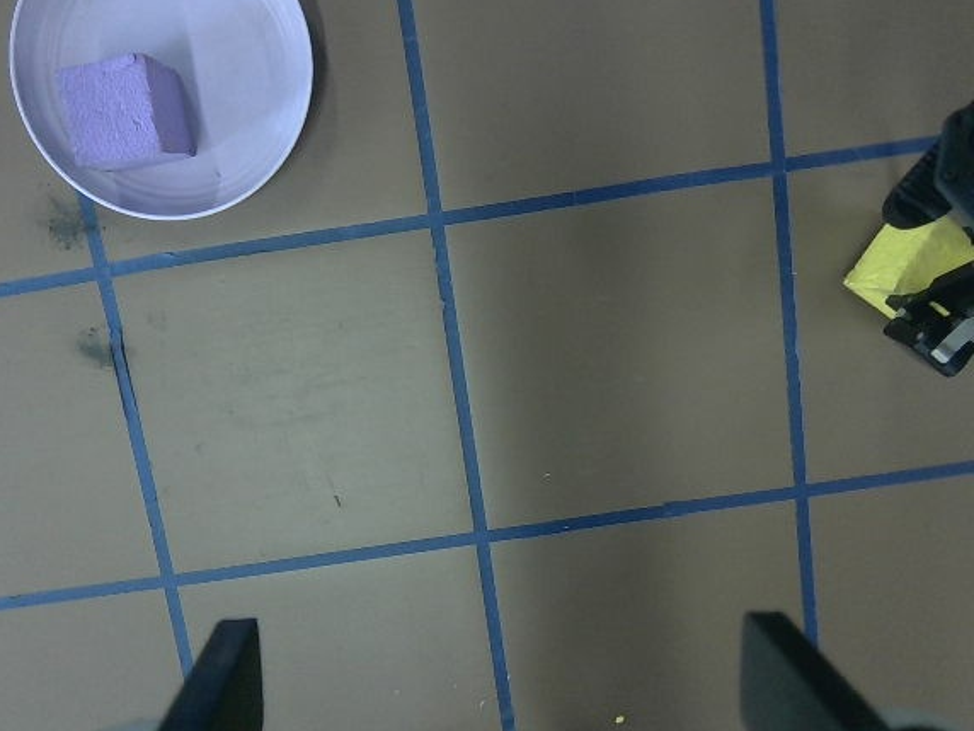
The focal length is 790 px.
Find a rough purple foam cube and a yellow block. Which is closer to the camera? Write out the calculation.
Rough purple foam cube: pixel (125, 103), depth ≈ 47.8 cm
Yellow block: pixel (899, 263), depth ≈ 54.6 cm
Compare the depths: 47.8 < 54.6
Closer to the camera: rough purple foam cube
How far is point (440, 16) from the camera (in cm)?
53.2
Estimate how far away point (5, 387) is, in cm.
57.6
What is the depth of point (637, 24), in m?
0.533
